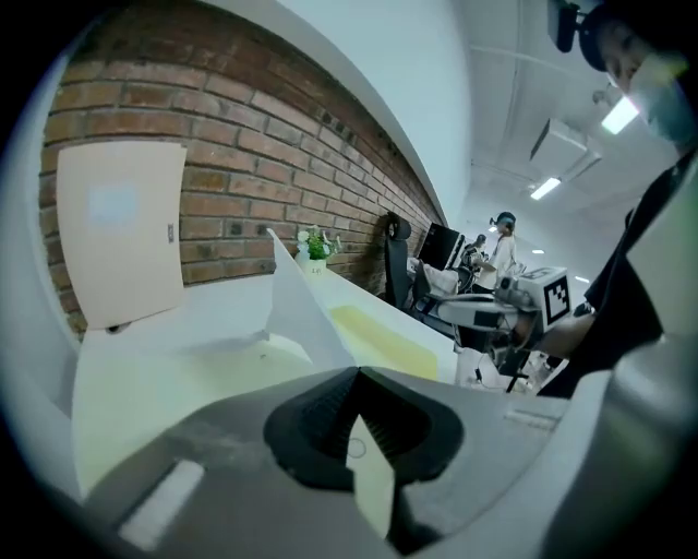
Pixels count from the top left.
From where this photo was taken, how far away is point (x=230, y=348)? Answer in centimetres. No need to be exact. The distance from the camera to point (x=230, y=348) is 25 cm.
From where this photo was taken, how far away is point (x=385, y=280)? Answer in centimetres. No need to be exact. The distance from the camera to point (x=385, y=280) is 152 cm.
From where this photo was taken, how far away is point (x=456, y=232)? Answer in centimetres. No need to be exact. The distance from the camera to point (x=456, y=232) is 151 cm.
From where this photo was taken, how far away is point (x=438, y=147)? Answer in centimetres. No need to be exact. The distance from the camera to point (x=438, y=147) is 82 cm.
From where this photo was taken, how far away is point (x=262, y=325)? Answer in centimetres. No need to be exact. The distance from the camera to point (x=262, y=325) is 32 cm.
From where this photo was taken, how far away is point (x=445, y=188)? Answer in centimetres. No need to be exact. The distance from the camera to point (x=445, y=188) is 136 cm.
